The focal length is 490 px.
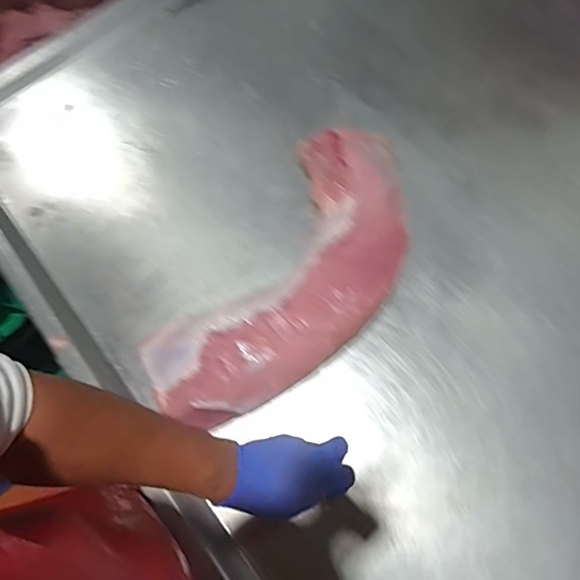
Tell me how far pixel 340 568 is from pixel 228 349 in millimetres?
275

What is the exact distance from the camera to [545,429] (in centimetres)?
59.3

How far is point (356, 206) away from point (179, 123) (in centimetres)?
33.6

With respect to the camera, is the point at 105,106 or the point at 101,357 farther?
the point at 105,106

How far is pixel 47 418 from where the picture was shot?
0.353 metres

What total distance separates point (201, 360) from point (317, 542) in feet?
0.811

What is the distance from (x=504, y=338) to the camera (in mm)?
629

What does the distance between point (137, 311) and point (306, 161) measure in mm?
317

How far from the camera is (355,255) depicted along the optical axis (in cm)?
61.7

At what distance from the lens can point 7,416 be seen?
1.037 ft

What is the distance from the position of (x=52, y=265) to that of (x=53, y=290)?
0.041m

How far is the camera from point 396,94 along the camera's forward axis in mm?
787

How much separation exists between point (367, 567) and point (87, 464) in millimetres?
342

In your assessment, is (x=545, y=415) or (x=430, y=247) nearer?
(x=545, y=415)

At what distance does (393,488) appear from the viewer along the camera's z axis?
57.3 cm

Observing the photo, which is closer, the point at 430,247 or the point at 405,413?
the point at 405,413

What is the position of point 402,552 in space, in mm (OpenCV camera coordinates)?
(125, 293, 549)

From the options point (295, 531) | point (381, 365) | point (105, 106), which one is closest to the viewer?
point (295, 531)

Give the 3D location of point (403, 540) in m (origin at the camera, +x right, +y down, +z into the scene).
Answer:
(0.128, 0.283, 0.552)

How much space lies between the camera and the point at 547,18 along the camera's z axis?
0.803 metres

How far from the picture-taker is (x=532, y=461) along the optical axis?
1.916 feet

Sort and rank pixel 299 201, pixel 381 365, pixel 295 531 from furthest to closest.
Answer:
pixel 299 201, pixel 381 365, pixel 295 531

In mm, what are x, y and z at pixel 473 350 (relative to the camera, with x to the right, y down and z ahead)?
(235, 78, 629)
